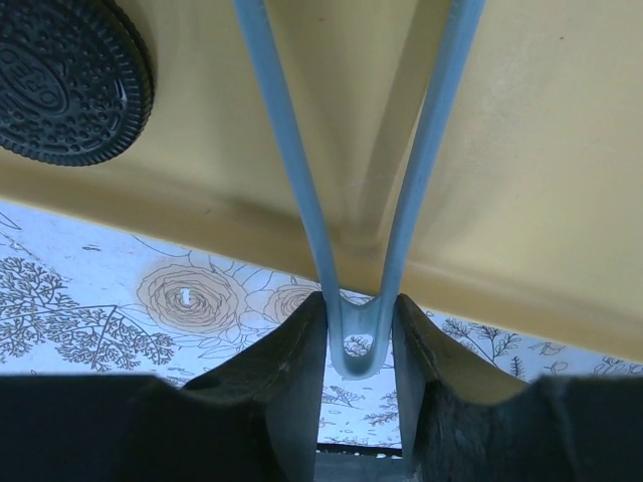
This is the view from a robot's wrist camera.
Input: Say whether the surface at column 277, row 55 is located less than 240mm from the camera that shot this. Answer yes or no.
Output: Yes.
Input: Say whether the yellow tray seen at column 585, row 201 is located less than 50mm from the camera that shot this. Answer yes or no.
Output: No.
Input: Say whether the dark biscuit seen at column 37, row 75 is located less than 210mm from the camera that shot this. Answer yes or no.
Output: Yes.
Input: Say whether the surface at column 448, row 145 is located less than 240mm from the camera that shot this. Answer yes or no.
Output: Yes.
